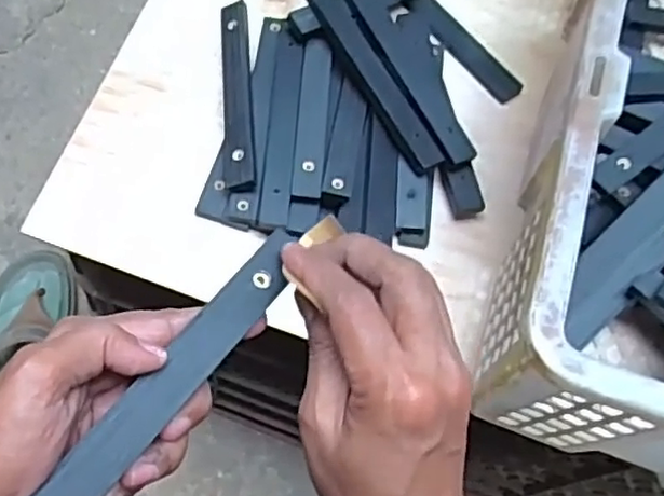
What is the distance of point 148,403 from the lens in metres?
0.259

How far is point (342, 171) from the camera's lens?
48.2cm

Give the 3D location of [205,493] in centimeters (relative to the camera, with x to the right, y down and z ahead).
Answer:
(-13.3, 25.6, 71.0)

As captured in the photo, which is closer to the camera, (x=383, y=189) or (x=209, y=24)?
(x=383, y=189)

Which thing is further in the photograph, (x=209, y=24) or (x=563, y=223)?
(x=209, y=24)

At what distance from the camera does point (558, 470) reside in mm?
565

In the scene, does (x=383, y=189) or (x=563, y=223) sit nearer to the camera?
(x=563, y=223)

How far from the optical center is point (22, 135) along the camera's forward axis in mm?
851

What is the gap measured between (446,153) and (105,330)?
1.025 ft

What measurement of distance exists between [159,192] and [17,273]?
1.134 feet

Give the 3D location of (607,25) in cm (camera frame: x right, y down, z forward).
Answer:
(13.6, -11.3, 38.3)

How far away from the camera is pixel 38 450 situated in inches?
8.91

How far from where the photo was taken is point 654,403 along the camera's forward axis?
0.987ft

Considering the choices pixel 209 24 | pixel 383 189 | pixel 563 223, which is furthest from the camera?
pixel 209 24

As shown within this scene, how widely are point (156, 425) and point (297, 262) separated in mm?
86

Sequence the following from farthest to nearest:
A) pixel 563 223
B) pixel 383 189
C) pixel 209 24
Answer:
pixel 209 24 → pixel 383 189 → pixel 563 223

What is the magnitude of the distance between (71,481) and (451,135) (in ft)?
1.166

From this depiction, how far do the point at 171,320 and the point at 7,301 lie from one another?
0.544m

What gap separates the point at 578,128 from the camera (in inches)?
13.91

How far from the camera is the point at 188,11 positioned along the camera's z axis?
549mm

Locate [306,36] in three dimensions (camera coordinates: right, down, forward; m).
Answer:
(-0.021, -0.157, 0.521)

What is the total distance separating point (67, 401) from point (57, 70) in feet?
2.534

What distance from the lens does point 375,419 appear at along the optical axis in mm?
253
